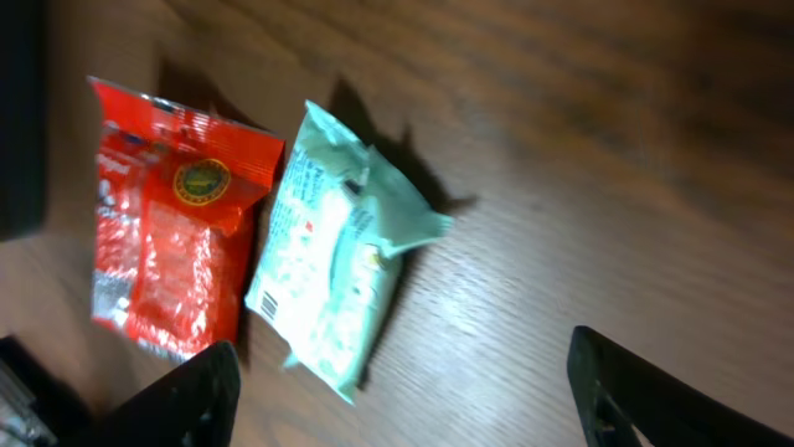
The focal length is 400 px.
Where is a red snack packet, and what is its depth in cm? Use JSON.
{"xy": [186, 163], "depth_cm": 21.2}
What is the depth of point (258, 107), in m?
0.21
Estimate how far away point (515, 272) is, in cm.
16.5
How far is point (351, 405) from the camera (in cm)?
22.4
